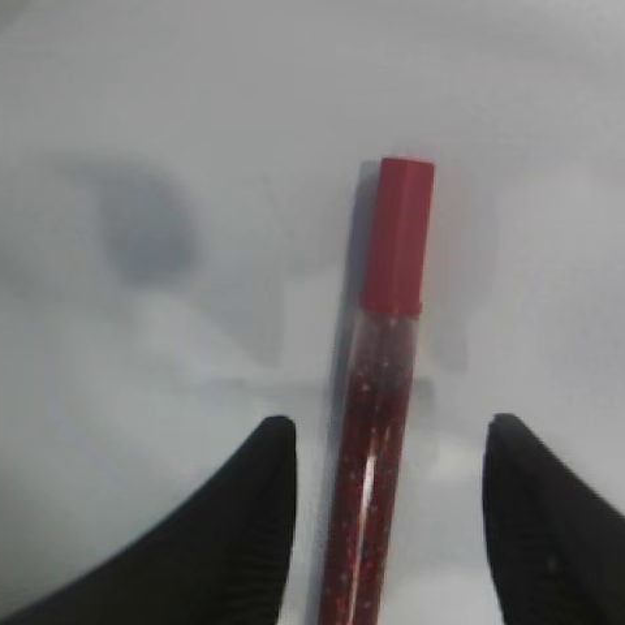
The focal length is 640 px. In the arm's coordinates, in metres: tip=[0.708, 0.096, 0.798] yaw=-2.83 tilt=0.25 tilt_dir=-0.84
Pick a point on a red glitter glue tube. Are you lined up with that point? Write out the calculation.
Red glitter glue tube: pixel (380, 392)
Going straight down, the gripper lands at: (398, 423)
Gap right in the picture ≈ -0.003 m
Gap up in the picture ≈ 0.007 m
Picture right, in the arm's axes = (cos(yaw), sin(yaw)) = (cos(-2.83), sin(-2.83)) = (-0.952, -0.307)
Picture up, in the arm's axes = (-sin(yaw), cos(yaw)) = (0.307, -0.952)
Move = gap right × picture right + gap up × picture up = -0.003 × (-0.952, -0.307) + 0.007 × (0.307, -0.952) = (0.005, -0.006) m
Goal = tip + move = (0.708, 0.096) + (0.005, -0.006) = (0.713, 0.090) m
Distance to move = √(0.005² + (-0.006)²) = 0.008 m
Lined up (within 0.02 m)? 0.008 < 0.02, so yes
